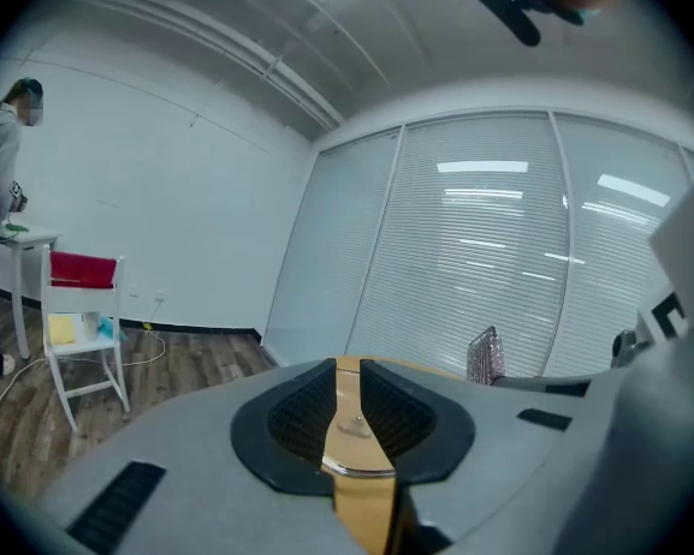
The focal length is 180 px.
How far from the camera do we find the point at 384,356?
1017 millimetres

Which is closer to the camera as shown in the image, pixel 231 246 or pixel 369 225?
pixel 369 225

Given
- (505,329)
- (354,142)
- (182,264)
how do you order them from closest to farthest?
1. (505,329)
2. (182,264)
3. (354,142)

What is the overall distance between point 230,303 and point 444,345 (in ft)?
6.35

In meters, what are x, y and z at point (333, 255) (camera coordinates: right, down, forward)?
(-0.106, -0.179, 1.442)

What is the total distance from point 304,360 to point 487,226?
1575mm

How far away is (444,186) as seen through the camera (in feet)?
3.20

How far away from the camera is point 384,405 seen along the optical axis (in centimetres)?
8.6

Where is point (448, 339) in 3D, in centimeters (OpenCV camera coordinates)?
(51.1, 31.5, 82.6)

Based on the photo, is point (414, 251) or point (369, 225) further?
point (369, 225)

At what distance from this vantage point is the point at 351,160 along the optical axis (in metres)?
1.56

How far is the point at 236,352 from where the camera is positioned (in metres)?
1.53

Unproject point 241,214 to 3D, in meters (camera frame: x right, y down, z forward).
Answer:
(-1.071, -0.639, 1.623)

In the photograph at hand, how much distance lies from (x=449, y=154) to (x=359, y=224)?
0.81 metres

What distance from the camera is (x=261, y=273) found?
1.86m

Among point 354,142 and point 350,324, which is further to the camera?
point 354,142

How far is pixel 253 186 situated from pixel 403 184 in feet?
4.90

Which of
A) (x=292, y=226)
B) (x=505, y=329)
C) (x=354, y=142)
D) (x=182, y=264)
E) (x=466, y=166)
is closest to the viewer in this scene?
(x=505, y=329)

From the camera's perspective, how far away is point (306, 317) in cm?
149.7

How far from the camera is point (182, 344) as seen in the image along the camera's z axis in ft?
4.12

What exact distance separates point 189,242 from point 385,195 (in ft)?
5.79

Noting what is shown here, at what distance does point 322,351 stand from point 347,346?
236 mm

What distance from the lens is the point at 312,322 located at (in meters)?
1.44
